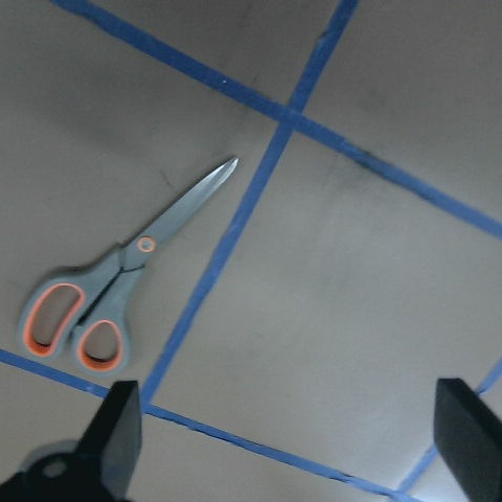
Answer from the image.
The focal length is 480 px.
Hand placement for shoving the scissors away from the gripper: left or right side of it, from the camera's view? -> right
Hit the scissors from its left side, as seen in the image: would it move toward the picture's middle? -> yes
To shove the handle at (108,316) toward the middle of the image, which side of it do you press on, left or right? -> left
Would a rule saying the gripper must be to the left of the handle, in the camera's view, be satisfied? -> no
